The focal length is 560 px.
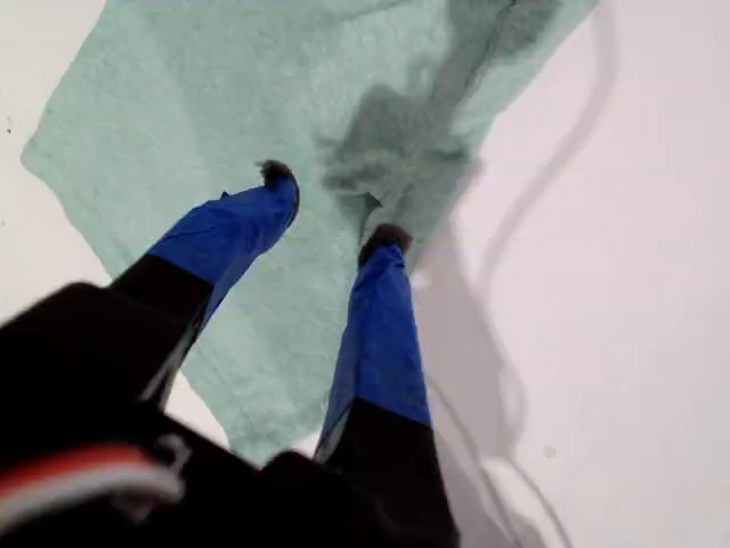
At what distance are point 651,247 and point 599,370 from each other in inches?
2.84

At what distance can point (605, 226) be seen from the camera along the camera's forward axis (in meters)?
0.269

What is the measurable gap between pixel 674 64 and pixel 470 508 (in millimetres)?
269

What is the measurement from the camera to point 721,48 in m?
0.227

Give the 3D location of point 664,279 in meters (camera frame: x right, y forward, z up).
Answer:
(0.147, 0.272, -0.002)

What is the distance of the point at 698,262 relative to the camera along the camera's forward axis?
0.866 ft

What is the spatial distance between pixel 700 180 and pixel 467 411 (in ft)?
0.566

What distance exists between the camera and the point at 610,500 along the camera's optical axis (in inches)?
12.54

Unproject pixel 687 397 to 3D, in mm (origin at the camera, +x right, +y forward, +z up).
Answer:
(166, 288, -63)

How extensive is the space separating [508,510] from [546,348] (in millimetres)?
111

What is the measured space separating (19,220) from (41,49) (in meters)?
0.131

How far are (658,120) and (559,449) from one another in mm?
184

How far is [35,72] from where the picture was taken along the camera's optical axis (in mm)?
351

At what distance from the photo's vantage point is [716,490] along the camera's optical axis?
11.69 inches

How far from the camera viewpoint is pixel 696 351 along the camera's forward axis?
0.280 meters

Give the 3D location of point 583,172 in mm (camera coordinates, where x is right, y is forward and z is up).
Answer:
(103, 261, 47)

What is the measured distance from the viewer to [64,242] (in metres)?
0.406

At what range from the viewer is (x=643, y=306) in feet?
0.920
